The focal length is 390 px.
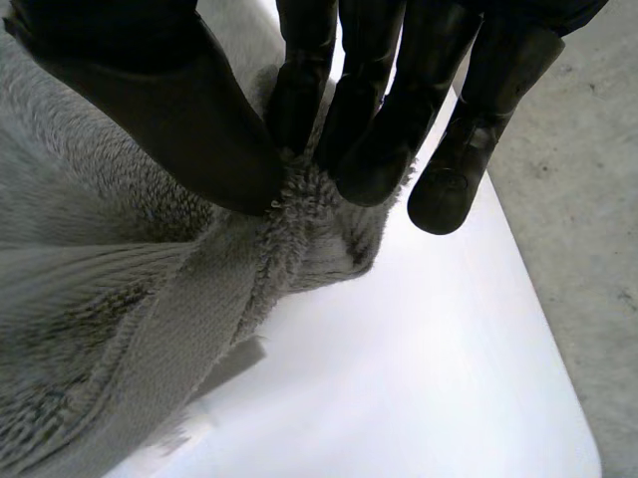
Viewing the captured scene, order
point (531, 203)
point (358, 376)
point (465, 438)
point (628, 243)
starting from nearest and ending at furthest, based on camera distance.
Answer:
point (358, 376)
point (465, 438)
point (628, 243)
point (531, 203)

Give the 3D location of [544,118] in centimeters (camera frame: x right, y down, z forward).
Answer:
(33.2, -17.1, 56.4)

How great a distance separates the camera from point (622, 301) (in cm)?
52.6

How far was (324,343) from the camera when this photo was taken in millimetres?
310

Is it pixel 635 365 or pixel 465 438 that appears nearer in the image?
pixel 465 438

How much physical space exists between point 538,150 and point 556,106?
6.5 centimetres

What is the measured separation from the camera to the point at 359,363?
0.32 metres

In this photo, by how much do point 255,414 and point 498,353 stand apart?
339 millimetres

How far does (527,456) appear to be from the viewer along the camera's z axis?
441 millimetres

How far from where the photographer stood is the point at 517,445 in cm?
43.4

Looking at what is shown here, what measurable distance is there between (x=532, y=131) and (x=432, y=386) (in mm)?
420

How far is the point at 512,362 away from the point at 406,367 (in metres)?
0.21

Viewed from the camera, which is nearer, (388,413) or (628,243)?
(388,413)

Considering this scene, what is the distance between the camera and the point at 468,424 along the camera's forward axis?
15.21 inches

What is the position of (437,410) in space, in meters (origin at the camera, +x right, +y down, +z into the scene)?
(0.113, 0.163, 0.363)

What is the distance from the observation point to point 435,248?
0.45 metres

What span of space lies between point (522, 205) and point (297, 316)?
460mm

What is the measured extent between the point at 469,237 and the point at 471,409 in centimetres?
21.7

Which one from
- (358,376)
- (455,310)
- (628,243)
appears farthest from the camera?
(628,243)

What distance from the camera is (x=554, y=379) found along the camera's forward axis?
0.55m

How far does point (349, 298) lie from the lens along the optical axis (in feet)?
1.12

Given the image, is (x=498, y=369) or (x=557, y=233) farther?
(x=557, y=233)

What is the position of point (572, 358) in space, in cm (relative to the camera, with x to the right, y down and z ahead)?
(38.2, 18.4, 57.8)
